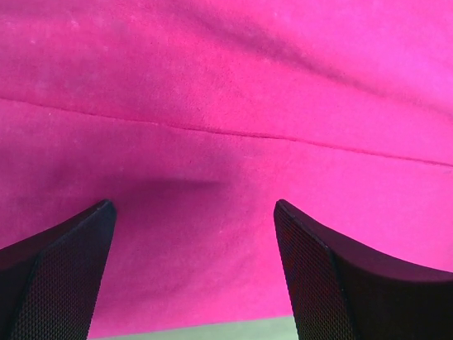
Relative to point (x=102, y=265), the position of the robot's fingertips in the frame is higher.
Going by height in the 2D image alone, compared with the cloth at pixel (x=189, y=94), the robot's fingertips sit lower.
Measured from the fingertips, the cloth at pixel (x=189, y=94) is 5.1 centimeters away.
